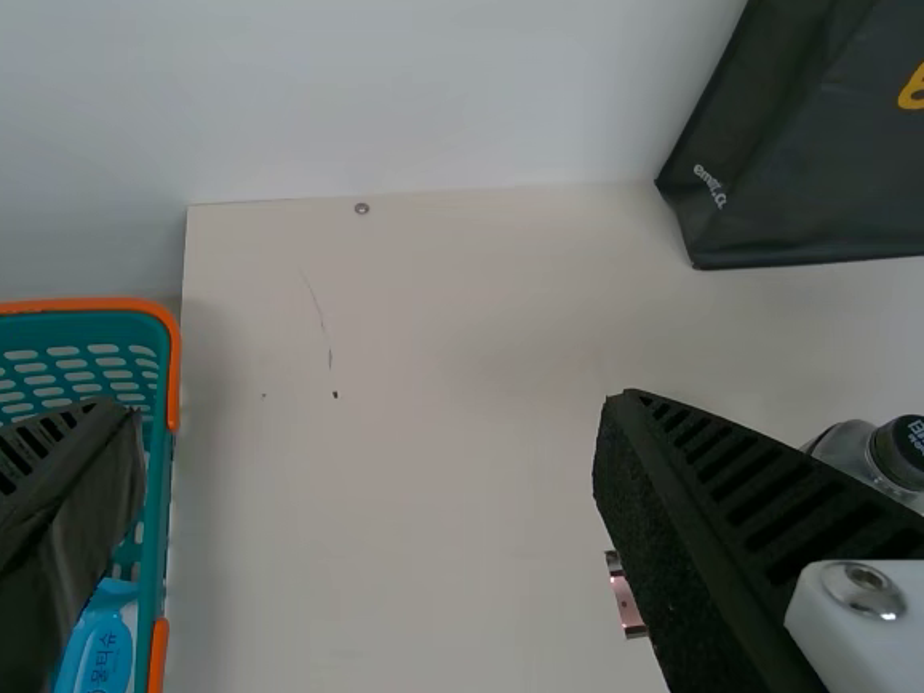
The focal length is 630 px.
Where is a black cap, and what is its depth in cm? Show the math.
Position in the image: (897, 444)
Edges: (896, 420), (896, 482)
Size in the image = 482 − 420 = 62 px
Actual size ≈ 3.5 cm
Distance from the camera = focal length × actual size ÷ size in the image = 630 × 3.5 ÷ 62 = 35.6 cm
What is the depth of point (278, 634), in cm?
41.6
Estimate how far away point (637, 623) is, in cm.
43.3
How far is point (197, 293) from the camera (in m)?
0.554
